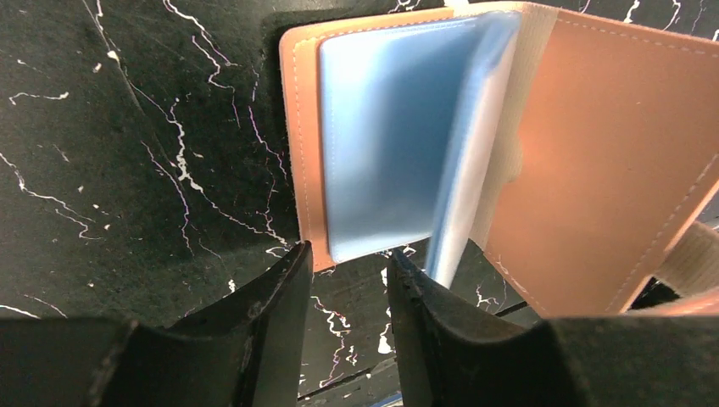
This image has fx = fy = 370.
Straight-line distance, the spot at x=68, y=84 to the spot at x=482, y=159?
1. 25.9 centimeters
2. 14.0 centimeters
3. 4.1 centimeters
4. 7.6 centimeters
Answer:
2
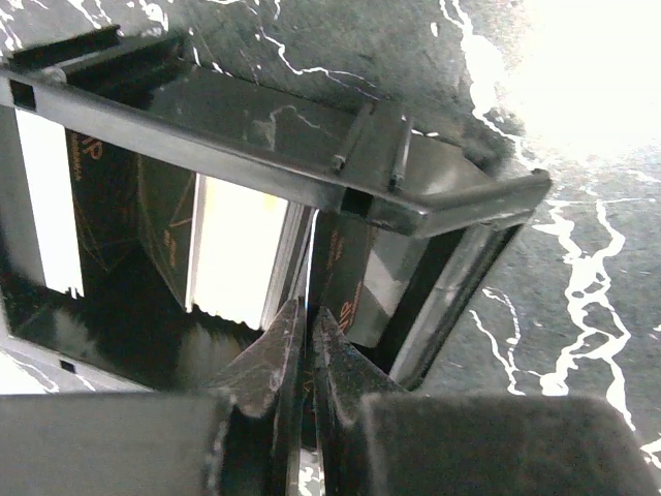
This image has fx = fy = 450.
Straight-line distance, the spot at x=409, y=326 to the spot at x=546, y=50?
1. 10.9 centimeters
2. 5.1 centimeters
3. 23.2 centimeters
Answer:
1
